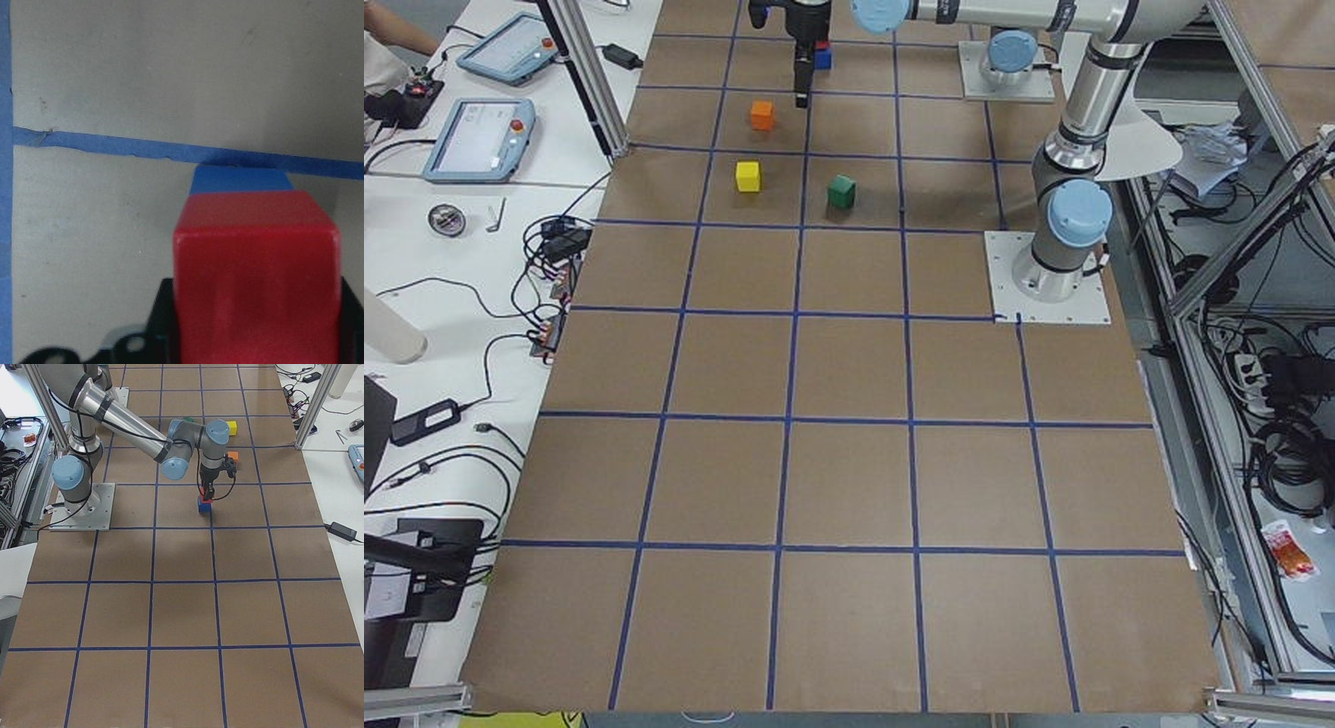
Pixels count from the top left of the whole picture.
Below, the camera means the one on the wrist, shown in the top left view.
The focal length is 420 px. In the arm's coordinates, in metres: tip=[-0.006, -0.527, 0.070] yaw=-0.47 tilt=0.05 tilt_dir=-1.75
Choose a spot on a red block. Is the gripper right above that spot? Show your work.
Red block: pixel (255, 273)
Spot straight below the gripper: (251, 298)
Error right in the image ≈ -0.001 m
Error up in the image ≈ 0.022 m
Image right, in the arm's axes = (cos(yaw), sin(yaw)) = (cos(-0.47), sin(-0.47)) = (0.892, -0.453)
Image up, in the arm's axes = (-sin(yaw), cos(yaw)) = (0.453, 0.892)
Move = error right × image right + error up × image up = -0.001 × (0.892, -0.453) + 0.022 × (0.453, 0.892) = (0.009, 0.020) m
New position = tip + move = (-0.006, -0.527) + (0.009, 0.020) = (0.003, -0.507) m
Length of the move = √(0.009² + 0.020²) = 0.022 m
Lined up (within 0.02 m)? 0.022 ≥ 0.02, so no
